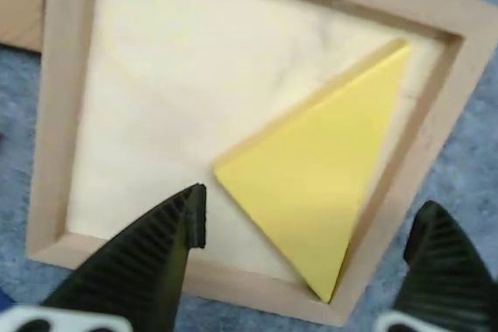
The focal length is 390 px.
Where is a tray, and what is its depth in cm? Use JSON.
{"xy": [66, 87], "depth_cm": 11.8}
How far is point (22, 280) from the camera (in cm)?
15.6
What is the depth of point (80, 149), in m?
0.130
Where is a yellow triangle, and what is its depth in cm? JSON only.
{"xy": [320, 174], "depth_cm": 12.4}
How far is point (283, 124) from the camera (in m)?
0.119
